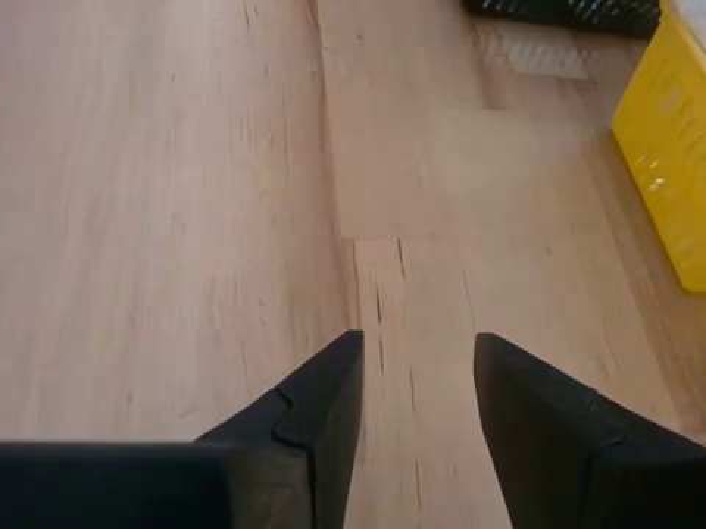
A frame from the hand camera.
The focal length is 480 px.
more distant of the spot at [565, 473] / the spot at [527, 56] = The spot at [527, 56].
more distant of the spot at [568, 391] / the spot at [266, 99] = The spot at [266, 99].
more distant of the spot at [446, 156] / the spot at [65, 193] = The spot at [446, 156].
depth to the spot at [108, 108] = 17.7 cm.
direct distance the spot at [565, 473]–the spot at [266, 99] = 17.1 cm.
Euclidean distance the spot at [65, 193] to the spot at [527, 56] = 20.9 cm.
